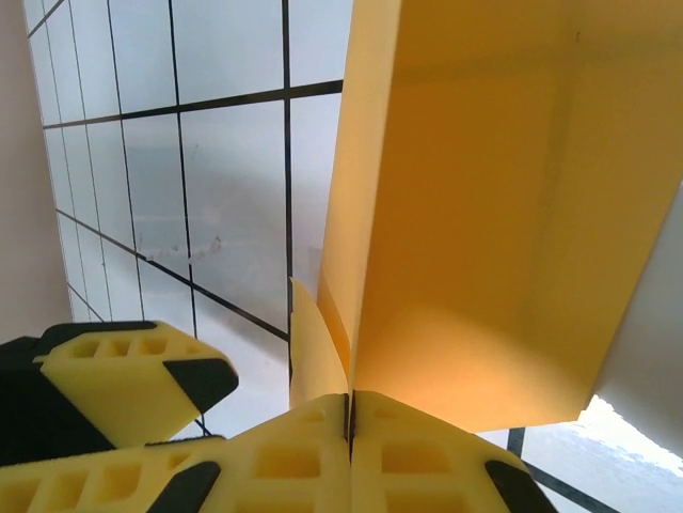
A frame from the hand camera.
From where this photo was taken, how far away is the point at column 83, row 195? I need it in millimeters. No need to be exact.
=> 418 mm
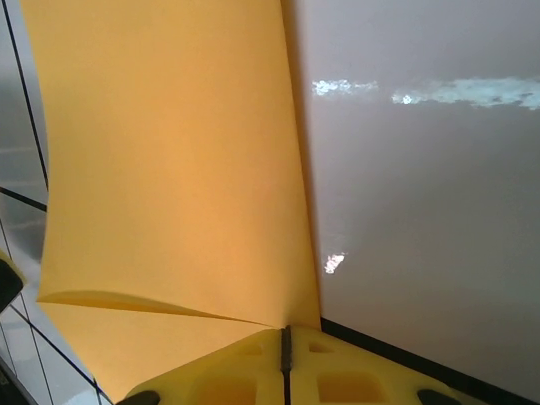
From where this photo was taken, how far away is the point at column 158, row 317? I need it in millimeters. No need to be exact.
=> 128 mm
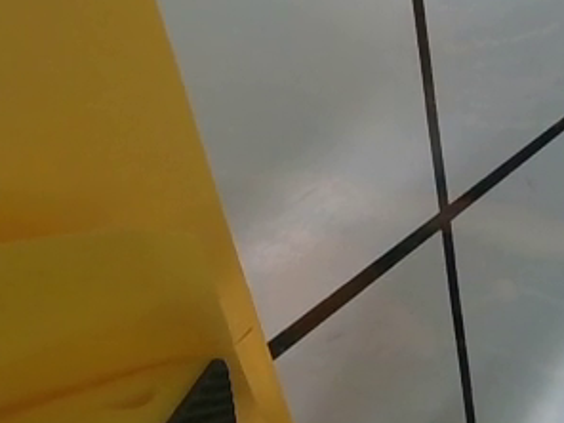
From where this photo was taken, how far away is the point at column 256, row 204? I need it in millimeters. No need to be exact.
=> 127 mm
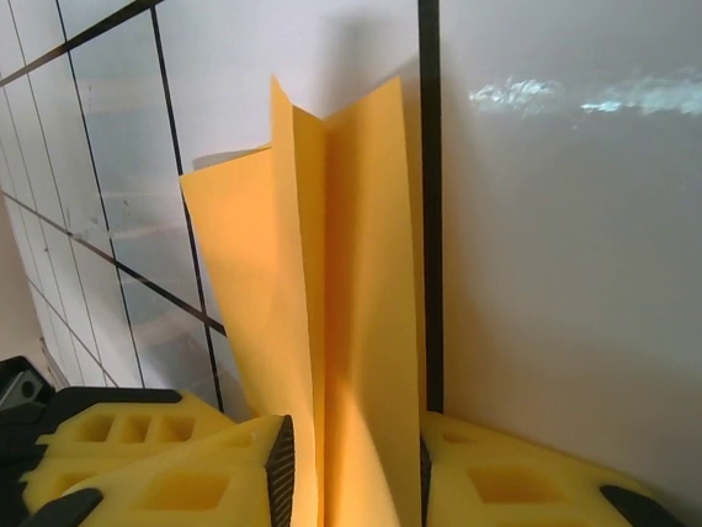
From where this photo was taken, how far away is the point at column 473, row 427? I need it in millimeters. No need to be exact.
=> 81 mm
